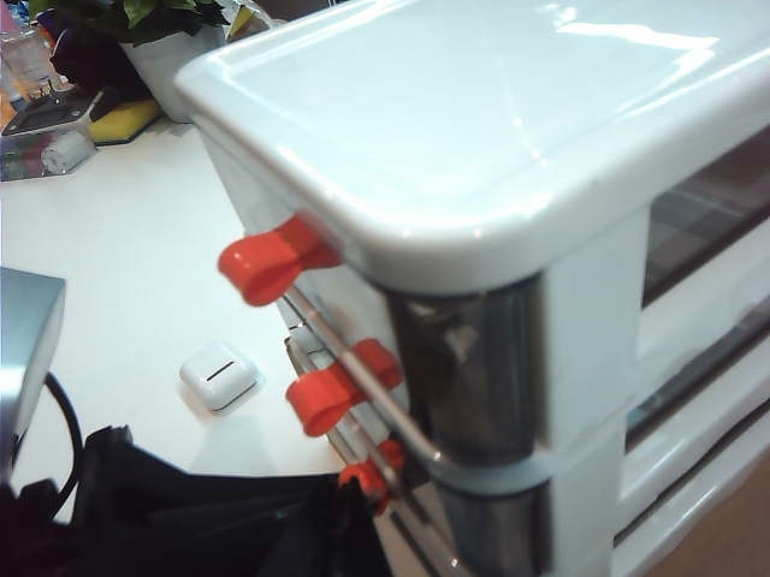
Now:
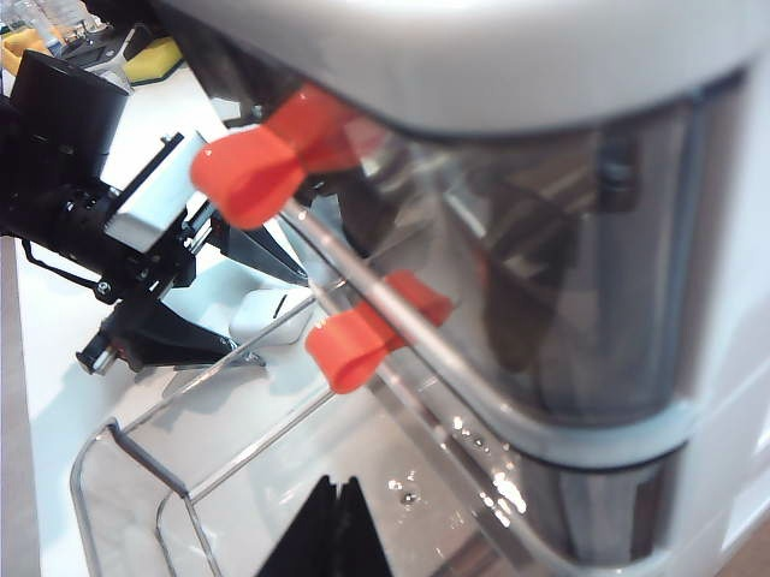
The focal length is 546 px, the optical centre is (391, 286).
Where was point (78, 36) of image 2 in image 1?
[44, 94]
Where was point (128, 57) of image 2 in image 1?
[94, 118]
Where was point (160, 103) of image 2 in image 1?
[125, 165]
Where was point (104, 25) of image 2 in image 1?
[71, 86]
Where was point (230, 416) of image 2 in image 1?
hidden
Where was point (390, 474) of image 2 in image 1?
hidden
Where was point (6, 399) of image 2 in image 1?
out of view
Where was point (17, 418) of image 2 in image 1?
out of view
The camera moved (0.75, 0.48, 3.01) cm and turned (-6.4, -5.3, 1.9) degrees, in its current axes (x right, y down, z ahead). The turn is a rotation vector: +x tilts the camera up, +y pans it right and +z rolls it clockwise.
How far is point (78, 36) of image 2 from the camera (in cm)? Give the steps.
Same point in image 1: (44, 94)
Lens distortion: small
Corrected for the turn = (44, 94) rotated by (6.4, 5.3, -1.9) degrees = (91, 46)
Shift in x = 91 - 78 = 13 px
Pixels from centre = 91 - 391 = -300 px
Depth = (focal length · move right - pixels from centre · move ahead) / shift = (546 · 0.75 - (-300) · 3.01) / 13 = (409.5 - (-903)) / 13 = 1312.5 / 13 = 101.0 cm
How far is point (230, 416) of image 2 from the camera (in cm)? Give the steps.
Same point in image 1: hidden, so can't triangulate
Depth by eye ≈ 34.4 cm
